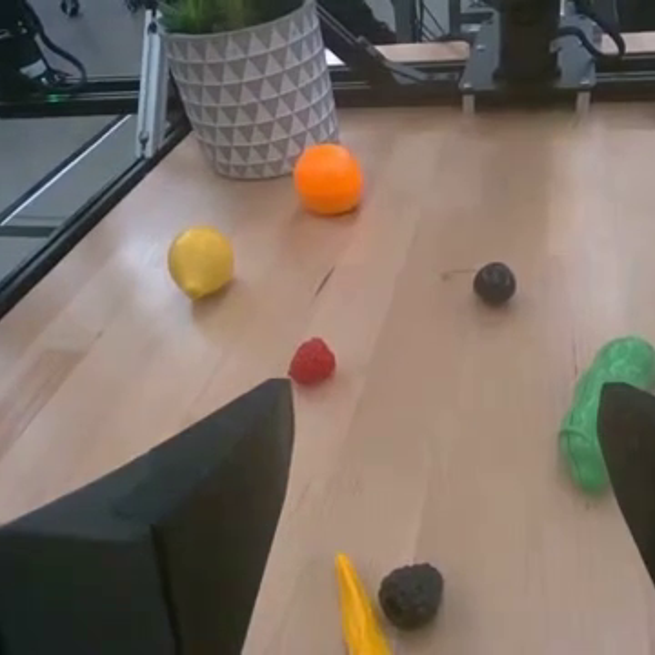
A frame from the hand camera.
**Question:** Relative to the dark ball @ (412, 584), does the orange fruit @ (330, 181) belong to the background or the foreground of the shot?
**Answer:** The background.

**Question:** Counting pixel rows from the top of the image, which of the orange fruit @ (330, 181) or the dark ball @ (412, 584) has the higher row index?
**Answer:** The dark ball.

